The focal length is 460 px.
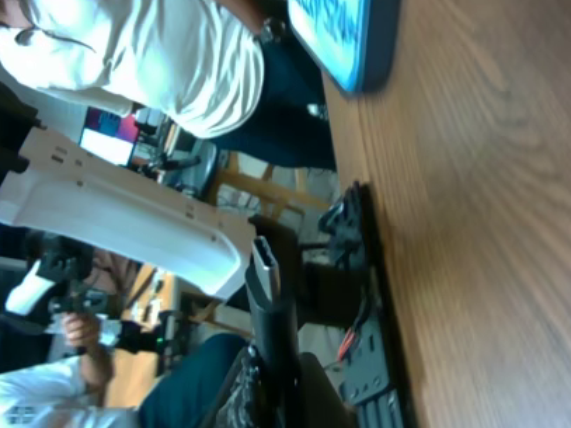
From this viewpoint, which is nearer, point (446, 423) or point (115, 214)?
point (115, 214)

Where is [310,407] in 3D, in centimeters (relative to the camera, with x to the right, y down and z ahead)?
(0.4, 2.9, 6.8)

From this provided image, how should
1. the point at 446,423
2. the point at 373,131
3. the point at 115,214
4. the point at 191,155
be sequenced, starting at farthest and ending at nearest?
the point at 191,155
the point at 373,131
the point at 446,423
the point at 115,214

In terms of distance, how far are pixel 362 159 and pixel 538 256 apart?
290mm

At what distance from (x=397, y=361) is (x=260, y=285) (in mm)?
378

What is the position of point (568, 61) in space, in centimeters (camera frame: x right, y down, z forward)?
(21.0, -11.4, 33.1)

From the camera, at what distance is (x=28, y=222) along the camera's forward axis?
313mm

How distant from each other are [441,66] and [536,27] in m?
0.116

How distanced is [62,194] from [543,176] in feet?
1.121

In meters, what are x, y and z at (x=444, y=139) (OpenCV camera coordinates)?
(0.155, -0.073, 0.443)

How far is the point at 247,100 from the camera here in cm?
104.2

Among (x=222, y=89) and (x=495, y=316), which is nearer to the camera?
(x=495, y=316)

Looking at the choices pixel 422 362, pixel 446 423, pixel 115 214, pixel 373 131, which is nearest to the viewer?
pixel 115 214

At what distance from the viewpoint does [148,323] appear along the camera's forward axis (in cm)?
161.2

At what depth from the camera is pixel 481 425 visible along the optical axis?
0.331 m

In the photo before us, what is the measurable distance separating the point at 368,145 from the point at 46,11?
69.4cm

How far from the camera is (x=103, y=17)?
2.855ft

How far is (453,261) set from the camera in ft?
1.293

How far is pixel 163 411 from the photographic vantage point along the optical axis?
110.1 cm

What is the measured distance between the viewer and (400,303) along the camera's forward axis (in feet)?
1.471

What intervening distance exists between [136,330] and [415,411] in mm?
1122

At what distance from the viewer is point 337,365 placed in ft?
1.568

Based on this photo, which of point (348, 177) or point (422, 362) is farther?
point (348, 177)
